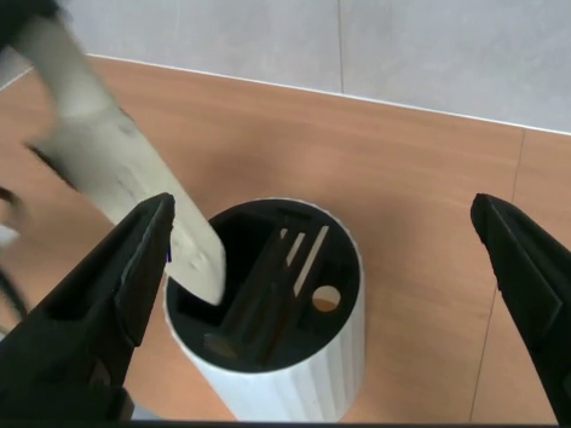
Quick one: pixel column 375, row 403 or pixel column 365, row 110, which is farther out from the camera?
pixel column 365, row 110

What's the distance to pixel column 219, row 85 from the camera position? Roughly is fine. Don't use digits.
eighty-four centimetres

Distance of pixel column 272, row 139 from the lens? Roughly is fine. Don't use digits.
seventy-four centimetres

